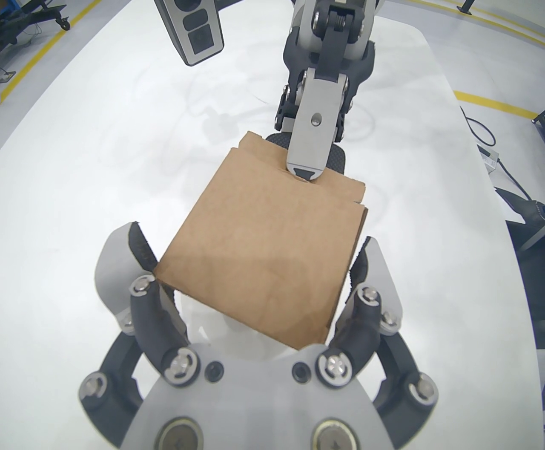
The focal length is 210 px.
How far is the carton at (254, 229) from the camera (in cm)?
10.8
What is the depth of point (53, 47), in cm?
135.0
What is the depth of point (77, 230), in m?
0.174
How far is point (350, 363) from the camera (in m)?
0.061
